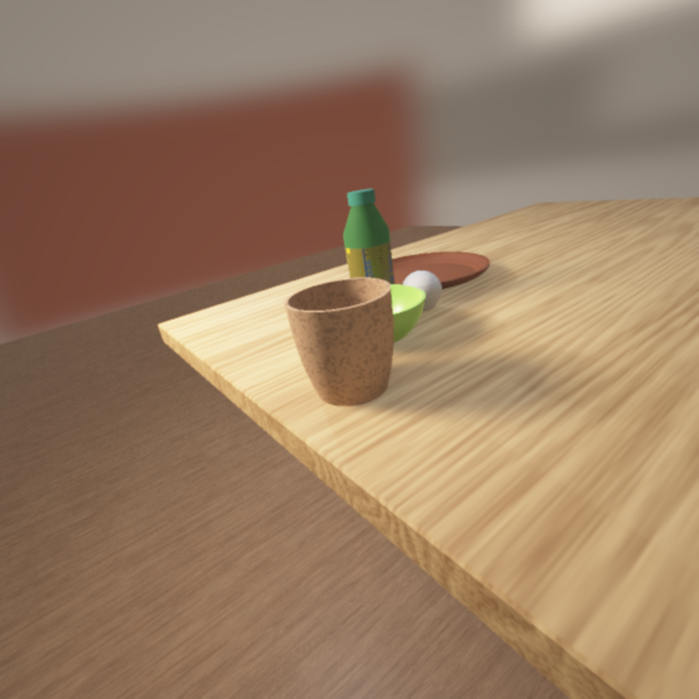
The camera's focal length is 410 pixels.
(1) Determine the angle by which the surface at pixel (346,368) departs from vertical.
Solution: 8 degrees.
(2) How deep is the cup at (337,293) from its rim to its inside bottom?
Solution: 7.6 cm.
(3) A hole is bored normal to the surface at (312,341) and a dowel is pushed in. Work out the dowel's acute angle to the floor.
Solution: 3 degrees.
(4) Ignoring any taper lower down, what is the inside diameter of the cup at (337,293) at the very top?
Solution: 7.6 cm.
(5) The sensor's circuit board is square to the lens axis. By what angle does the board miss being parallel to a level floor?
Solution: 66 degrees.
